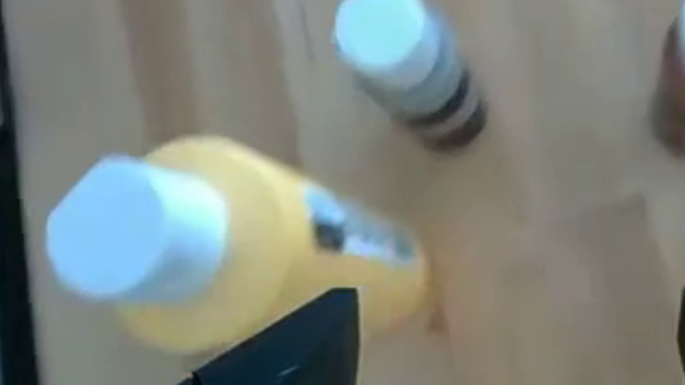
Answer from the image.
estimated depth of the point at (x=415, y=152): 0.295 m
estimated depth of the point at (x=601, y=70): 0.272 m
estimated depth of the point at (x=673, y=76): 0.197 m
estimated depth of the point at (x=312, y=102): 0.316 m
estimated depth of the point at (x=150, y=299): 0.148 m
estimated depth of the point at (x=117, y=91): 0.353 m
